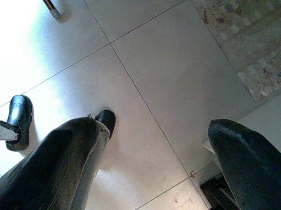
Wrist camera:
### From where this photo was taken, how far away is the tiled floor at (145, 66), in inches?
Around 25 inches.

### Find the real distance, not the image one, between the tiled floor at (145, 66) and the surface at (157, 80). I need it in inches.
Around 3 inches.

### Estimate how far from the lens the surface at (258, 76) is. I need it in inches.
Around 26 inches.

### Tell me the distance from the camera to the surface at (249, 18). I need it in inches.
Around 26 inches.

